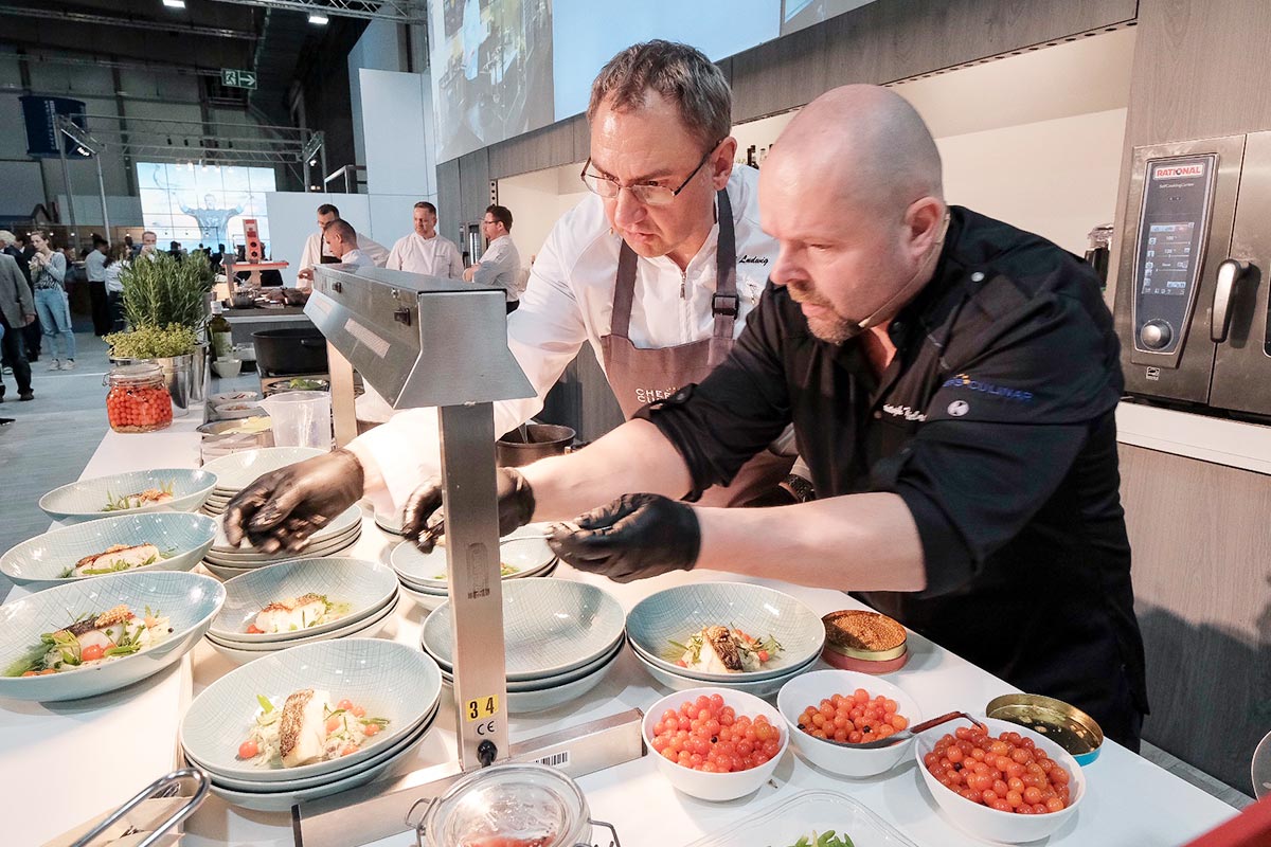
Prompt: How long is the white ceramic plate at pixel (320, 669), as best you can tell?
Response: 256 mm

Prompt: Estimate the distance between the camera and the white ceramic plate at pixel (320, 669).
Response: 954 mm

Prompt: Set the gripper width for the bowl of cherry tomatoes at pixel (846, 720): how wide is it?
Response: 129 mm

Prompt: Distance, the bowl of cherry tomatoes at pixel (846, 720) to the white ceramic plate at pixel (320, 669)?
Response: 515 mm

